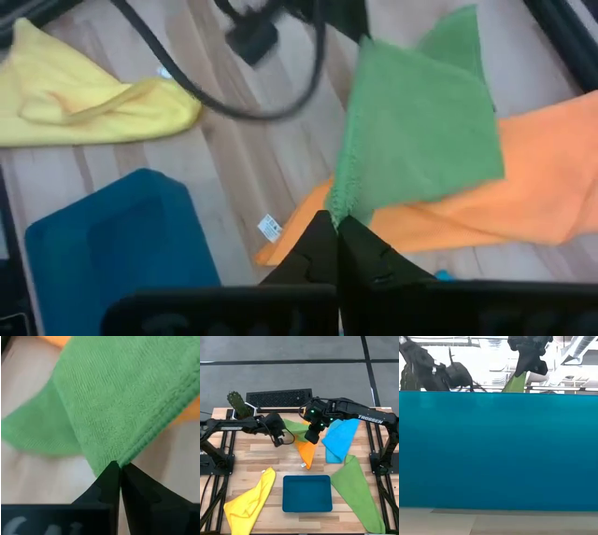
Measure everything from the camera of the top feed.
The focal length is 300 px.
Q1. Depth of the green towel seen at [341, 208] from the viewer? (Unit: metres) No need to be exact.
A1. about 0.10m

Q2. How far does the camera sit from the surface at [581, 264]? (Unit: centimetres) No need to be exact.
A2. about 29cm

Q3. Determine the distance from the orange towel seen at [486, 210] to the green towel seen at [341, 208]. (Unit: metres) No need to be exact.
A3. about 0.26m

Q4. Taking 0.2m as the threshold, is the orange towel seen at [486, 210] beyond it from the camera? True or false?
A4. true

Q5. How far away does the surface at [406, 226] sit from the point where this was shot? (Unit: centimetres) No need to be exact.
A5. about 32cm

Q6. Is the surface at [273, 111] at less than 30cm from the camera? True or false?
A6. false

